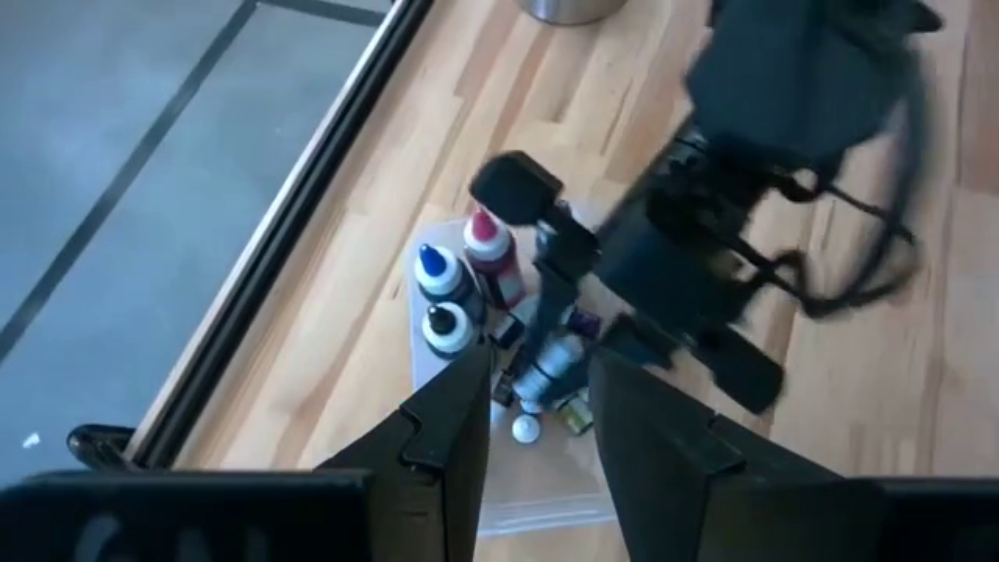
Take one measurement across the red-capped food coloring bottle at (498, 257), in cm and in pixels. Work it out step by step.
Physical span ≈ 3.0 cm
Endpoints: (470, 264), (516, 254)
Apparent span = √((516 - 470)² + (264 - 254)²) = 47 px
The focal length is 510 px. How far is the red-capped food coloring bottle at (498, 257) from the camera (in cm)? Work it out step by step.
Depth = focal length × physical span / apparent span = 510 × 3.0 / 47 = 32.6 cm
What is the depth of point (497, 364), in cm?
38.0
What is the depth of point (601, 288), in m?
0.396
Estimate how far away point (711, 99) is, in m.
0.187
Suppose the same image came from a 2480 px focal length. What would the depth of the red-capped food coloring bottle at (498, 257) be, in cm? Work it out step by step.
Depth = focal length × physical span / apparent span = 2480 × 3.0 / 47 = 158.3 cm
